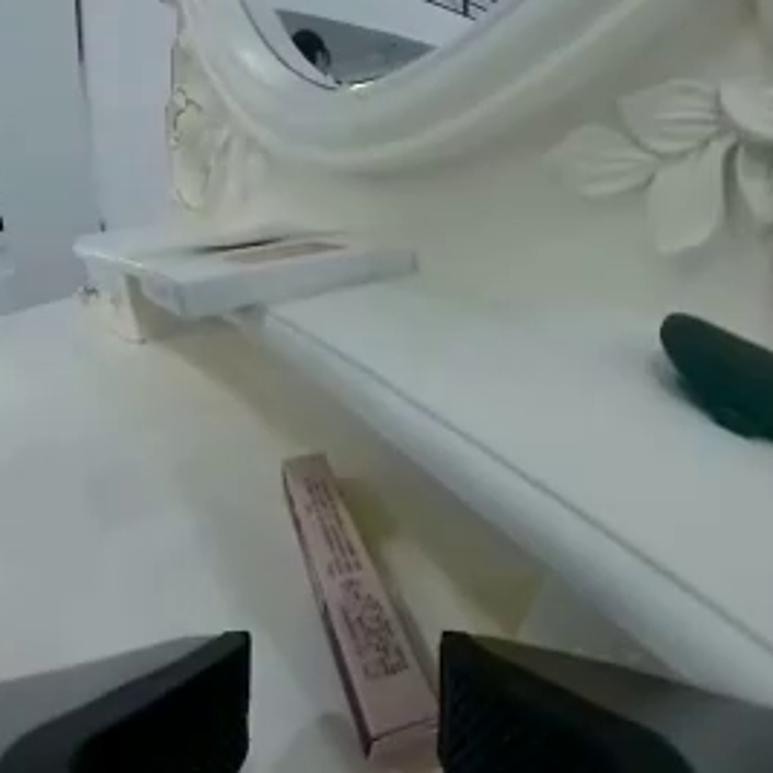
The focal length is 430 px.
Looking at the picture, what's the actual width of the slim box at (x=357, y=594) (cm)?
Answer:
about 2cm
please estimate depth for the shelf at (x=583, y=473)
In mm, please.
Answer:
about 77mm
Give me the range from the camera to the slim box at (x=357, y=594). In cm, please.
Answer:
about 14cm
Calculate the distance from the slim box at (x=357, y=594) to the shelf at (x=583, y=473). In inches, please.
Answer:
about 3in
